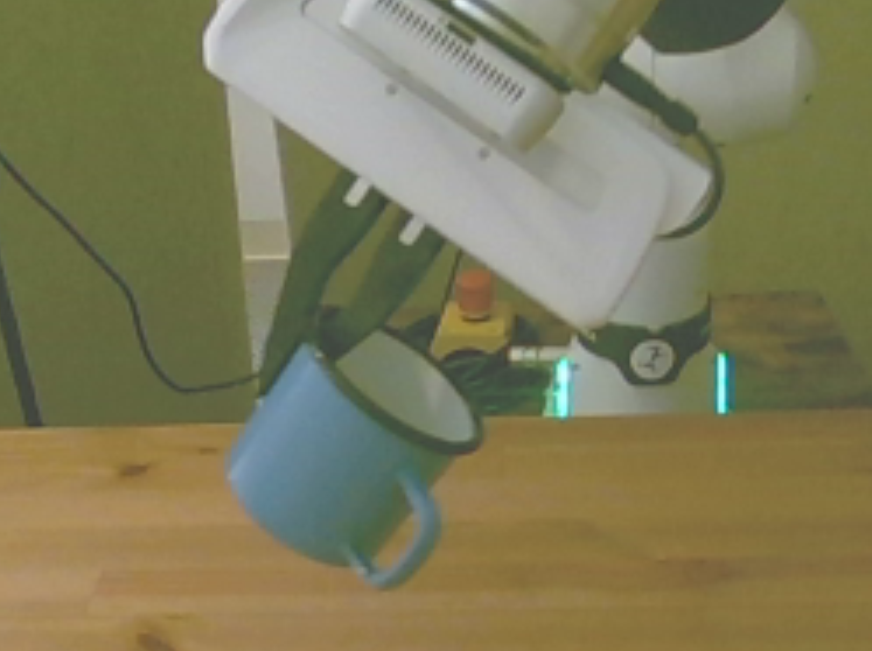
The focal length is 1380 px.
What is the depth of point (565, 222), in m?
0.548
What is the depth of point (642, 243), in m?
0.546
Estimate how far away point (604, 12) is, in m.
0.525
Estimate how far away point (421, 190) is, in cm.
55.4
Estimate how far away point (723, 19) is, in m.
0.626
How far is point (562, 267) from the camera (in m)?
0.551
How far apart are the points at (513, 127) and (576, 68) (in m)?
0.034
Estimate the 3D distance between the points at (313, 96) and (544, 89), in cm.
9.3
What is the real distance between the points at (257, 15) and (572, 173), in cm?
14.1
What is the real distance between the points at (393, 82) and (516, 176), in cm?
6.2
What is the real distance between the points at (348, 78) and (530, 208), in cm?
9.0
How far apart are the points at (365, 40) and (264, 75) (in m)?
0.043
